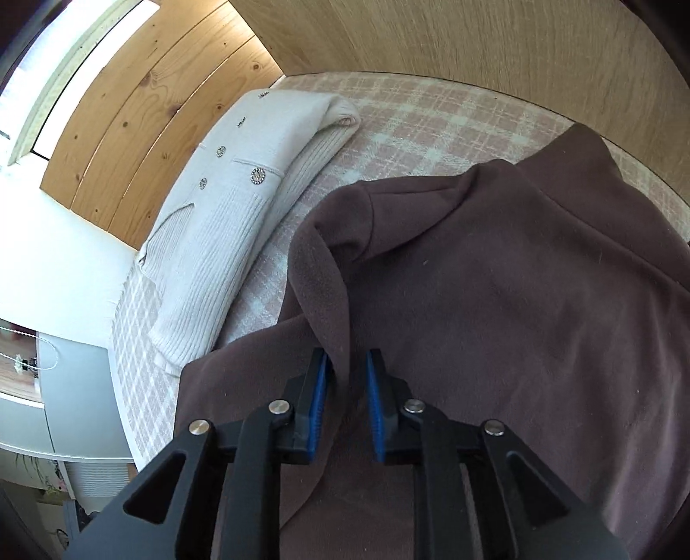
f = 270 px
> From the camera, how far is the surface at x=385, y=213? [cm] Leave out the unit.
12.5
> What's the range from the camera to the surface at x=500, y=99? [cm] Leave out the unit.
14.7
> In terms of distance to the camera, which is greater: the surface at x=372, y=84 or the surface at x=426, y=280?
surface at x=372, y=84
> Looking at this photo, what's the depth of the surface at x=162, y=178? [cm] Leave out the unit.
30.7
